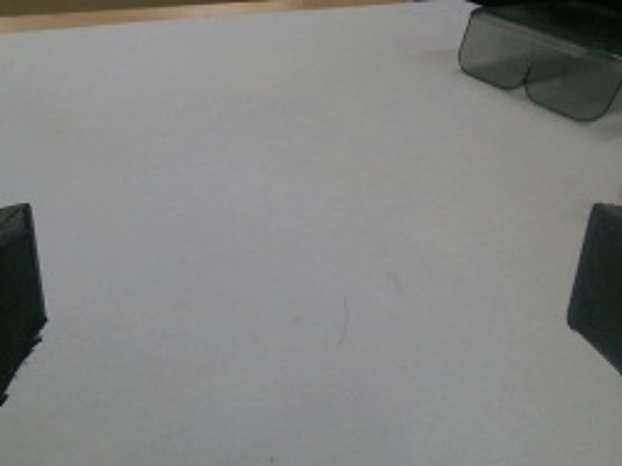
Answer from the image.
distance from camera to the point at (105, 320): 16.8 centimetres
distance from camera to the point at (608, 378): 19.7 centimetres
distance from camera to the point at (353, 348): 18.3 centimetres
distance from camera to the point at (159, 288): 18.5 centimetres
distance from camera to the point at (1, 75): 29.5 centimetres
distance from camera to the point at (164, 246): 20.4 centimetres
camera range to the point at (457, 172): 30.2 centimetres
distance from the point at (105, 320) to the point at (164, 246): 4.4 centimetres
